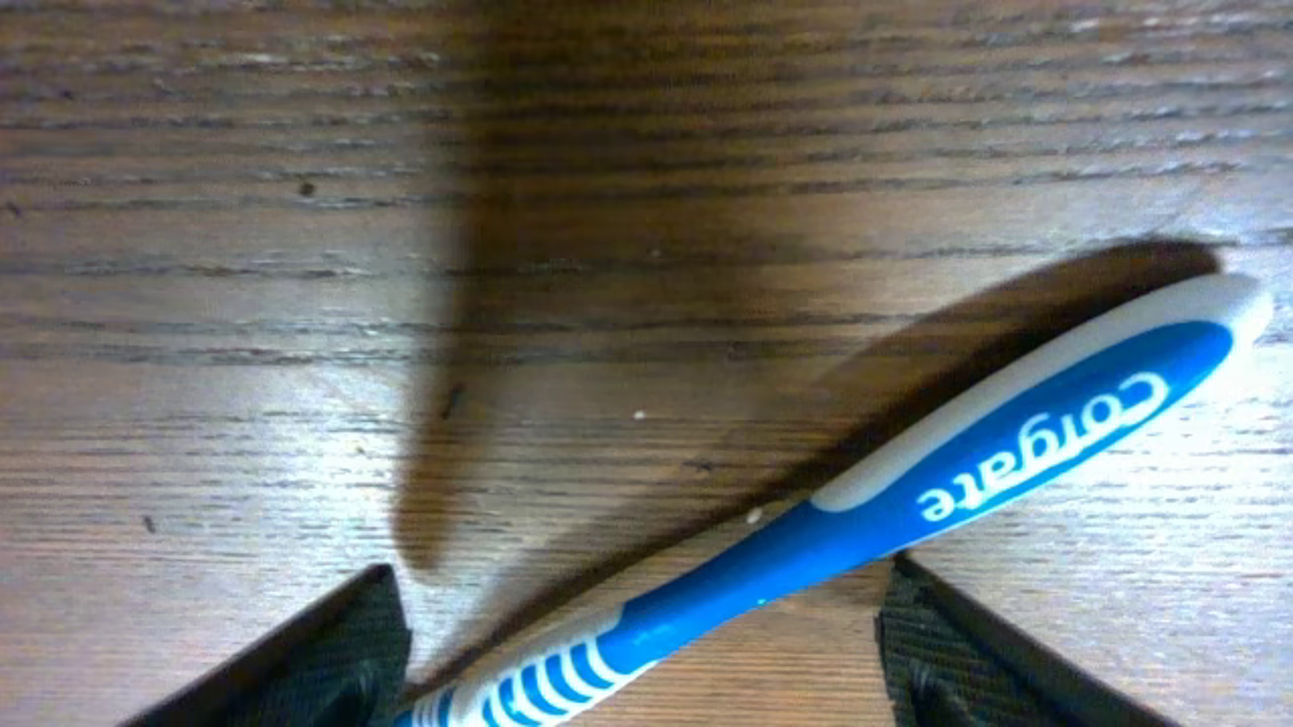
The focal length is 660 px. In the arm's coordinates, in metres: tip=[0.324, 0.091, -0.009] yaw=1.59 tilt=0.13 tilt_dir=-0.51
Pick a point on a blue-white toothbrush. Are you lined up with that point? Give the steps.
Blue-white toothbrush: pixel (1093, 384)
Spot straight below the gripper: (640, 596)
Gap right in the image ≈ 0.045 m
Gap up in the image ≈ 0.044 m
Image right, in the arm's axes = (cos(yaw), sin(yaw)) = (cos(1.59), sin(1.59)) = (-0.019, 1.000)
Image up, in the arm's axes = (-sin(yaw), cos(yaw)) = (-1.000, -0.019)
Move = gap right × image right + gap up × image up = 0.045 × (-0.019, 1.000) + 0.044 × (-1.000, -0.019) = (-0.045, 0.044) m
Target = tip + move = (0.324, 0.091) + (-0.045, 0.044) = (0.279, 0.135) m
Length of the move = √((-0.045)² + 0.044²) = 0.063 m
Lined up (within 0.02 m)? 0.063 ≥ 0.02, so no
